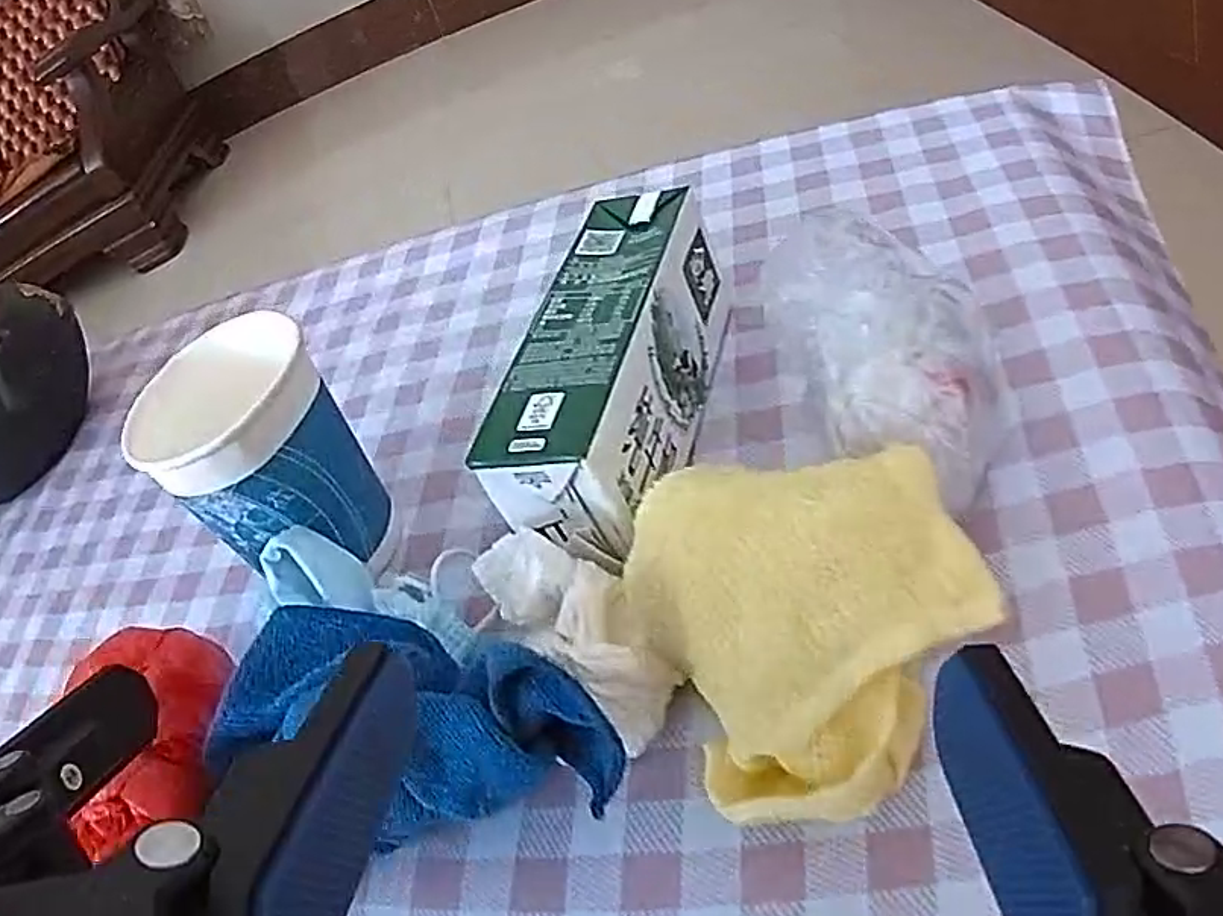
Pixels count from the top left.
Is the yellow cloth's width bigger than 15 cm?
no
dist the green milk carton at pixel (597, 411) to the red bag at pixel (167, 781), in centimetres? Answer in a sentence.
The actual distance between the green milk carton at pixel (597, 411) and the red bag at pixel (167, 781) is close to 16.2 cm.
